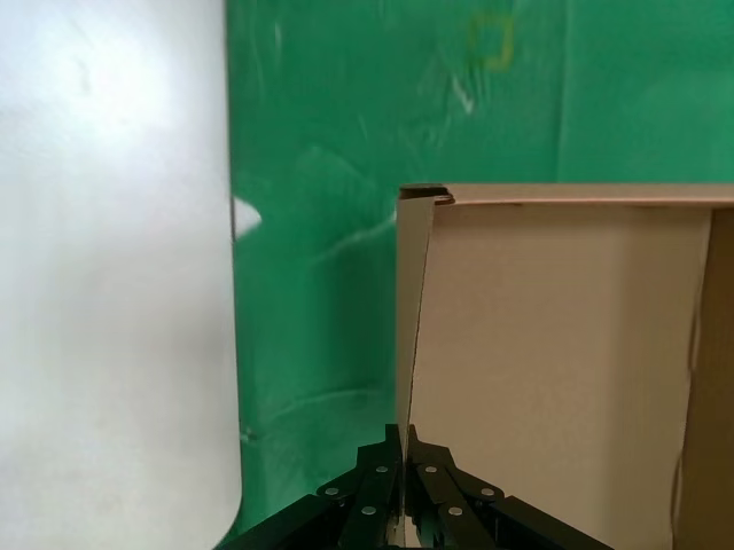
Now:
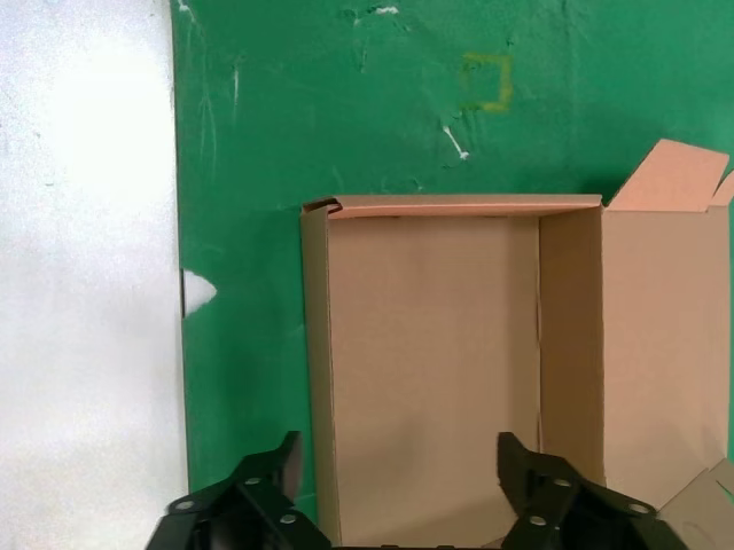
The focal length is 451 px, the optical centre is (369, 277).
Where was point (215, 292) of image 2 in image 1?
[261, 221]
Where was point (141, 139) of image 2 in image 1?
[199, 82]
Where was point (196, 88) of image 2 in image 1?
[245, 39]
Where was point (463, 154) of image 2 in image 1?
[469, 109]
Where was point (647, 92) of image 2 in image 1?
[632, 56]
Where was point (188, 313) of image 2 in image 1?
[238, 237]
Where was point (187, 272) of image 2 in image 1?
[237, 201]
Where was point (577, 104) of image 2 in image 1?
[570, 65]
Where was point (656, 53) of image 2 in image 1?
[642, 20]
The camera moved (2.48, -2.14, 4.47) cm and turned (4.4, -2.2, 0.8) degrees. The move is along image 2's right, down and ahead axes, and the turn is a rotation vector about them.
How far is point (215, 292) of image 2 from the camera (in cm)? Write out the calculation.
Same point in image 1: (261, 221)
Lens distortion: small
Without the rotation = (261, 221) rotated by (-4.4, 2.2, -0.8) degrees = (279, 258)
Shift in x = 279 - 215 = 64 px
Pixels from centre = 279 - 369 = -90 px
Depth = (focal length * move right - pixels from centre * move ahead) / shift = (451 * 2.48 - (-90) * 4.47) / 64 = (1118.48 - (-402.3)) / 64 = 1520.78 / 64 = 23.8 cm
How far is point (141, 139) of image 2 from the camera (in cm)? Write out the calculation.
Same point in image 1: (199, 82)
Lens distortion: small
Without the rotation = (199, 82) rotated by (-4.4, 2.2, -0.8) degrees = (221, 126)
Shift in x = 221 - 141 = 80 px
Pixels from centre = 221 - 369 = -148 px
Depth = (focal length * move right - pixels from centre * move ahead) / shift = (451 * 2.48 - (-148) * 4.47) / 80 = (1118.48 - (-661.56)) / 80 = 1780.04 / 80 = 22.3 cm
